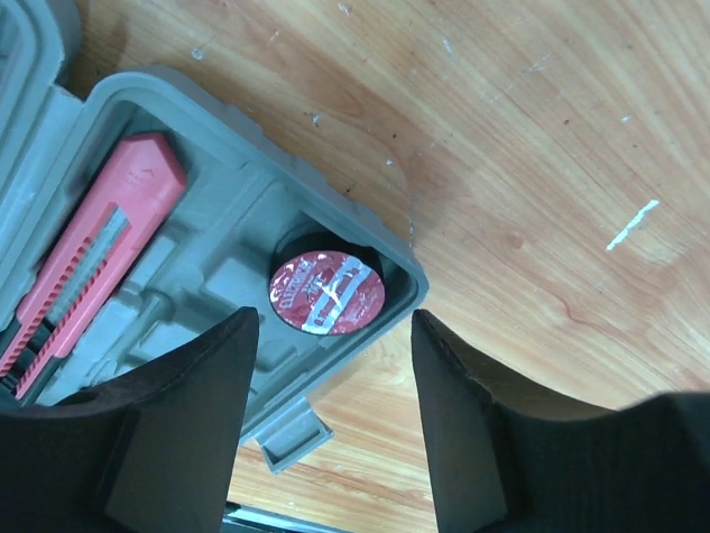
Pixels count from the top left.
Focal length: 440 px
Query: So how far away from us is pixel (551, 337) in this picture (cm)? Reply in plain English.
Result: Pixel (551, 337) has a depth from the camera of 21.5 centimetres.
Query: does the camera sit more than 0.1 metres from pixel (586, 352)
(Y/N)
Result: Y.
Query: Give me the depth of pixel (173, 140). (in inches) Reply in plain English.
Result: Measured from the camera, pixel (173, 140) is 5.4 inches away.
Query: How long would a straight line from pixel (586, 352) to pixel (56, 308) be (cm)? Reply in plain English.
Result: Measured point to point, pixel (586, 352) and pixel (56, 308) are 24.4 centimetres apart.
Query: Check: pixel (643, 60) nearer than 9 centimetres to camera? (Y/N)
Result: N.
